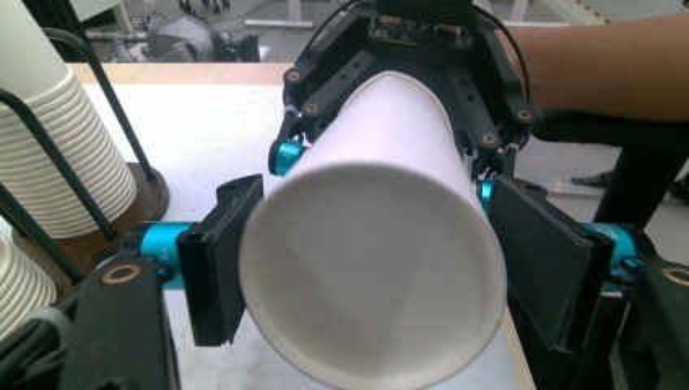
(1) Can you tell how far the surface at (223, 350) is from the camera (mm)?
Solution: That's 203mm.
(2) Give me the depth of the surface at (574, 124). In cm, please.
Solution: The depth is 31.9cm.
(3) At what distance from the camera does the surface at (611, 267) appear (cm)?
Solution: Its depth is about 7.8cm.
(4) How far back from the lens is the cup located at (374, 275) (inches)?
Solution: 3.0in, roughly.
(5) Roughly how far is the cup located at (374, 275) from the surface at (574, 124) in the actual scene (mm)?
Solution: About 328mm, straight-line.
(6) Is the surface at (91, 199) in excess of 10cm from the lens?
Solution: Yes.
